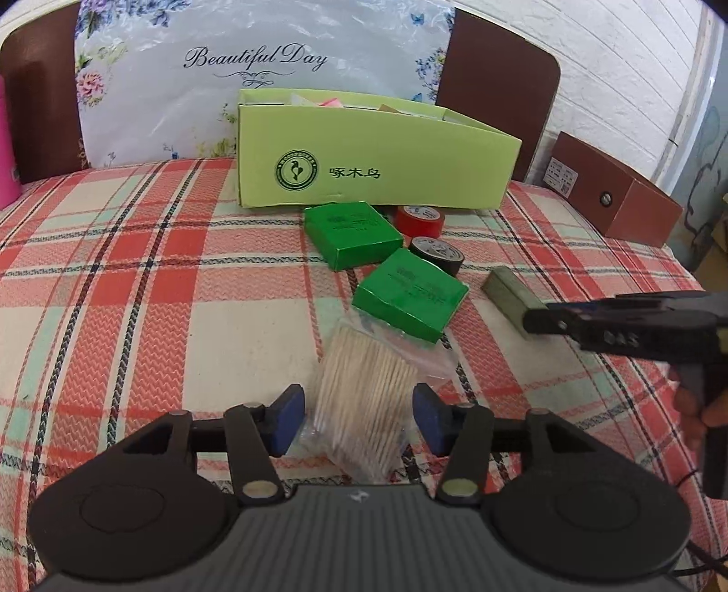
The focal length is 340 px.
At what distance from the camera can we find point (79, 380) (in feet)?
0.47

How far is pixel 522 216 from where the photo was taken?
39.0 cm

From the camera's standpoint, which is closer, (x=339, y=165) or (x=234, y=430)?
(x=234, y=430)

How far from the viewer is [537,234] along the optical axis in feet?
1.21

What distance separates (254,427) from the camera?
8.5 cm

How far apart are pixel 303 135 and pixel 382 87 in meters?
0.21

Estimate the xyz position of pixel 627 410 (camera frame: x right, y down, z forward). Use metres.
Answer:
(0.218, 0.083, 0.202)

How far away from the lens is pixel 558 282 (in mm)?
307

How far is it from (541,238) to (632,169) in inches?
19.61

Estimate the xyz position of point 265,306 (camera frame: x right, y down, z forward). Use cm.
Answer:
(-6.1, -0.1, 21.2)

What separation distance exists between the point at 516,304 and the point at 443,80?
33.4cm

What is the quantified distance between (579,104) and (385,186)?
488 mm

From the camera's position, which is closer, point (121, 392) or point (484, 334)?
point (121, 392)

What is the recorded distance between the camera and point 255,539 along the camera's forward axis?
0.05m

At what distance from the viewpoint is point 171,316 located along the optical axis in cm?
19.2

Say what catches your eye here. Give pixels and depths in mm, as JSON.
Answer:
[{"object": "open lime-green carton", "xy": [364, 168], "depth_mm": 272}, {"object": "red tape roll", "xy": [418, 218], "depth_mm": 296}, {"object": "black tape roll", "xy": [436, 252], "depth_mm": 259}, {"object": "green box", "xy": [411, 298], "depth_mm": 213}]

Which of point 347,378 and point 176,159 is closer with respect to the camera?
point 347,378

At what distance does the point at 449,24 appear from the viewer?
312mm
